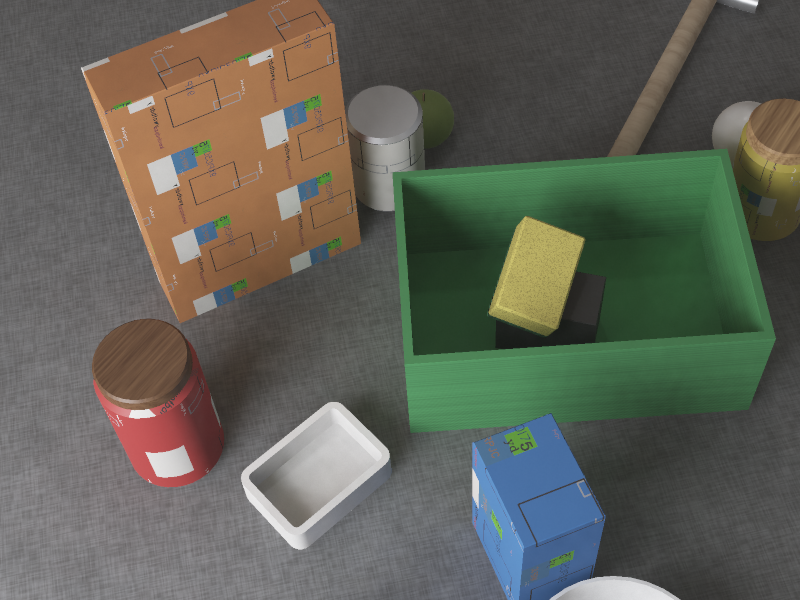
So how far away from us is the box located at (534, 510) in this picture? 0.908 metres
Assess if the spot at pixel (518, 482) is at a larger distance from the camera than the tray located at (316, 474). No
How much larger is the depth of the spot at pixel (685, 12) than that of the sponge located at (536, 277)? 0.288 metres
